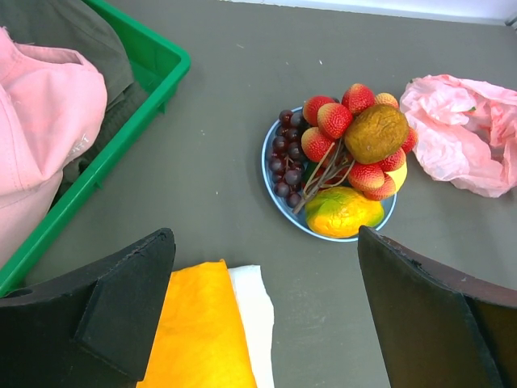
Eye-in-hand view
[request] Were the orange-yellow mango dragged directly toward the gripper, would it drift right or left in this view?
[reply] left
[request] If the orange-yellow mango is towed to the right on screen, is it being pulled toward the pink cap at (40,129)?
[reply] no
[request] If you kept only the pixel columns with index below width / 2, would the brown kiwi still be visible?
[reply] no
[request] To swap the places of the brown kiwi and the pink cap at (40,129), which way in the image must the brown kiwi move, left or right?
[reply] left
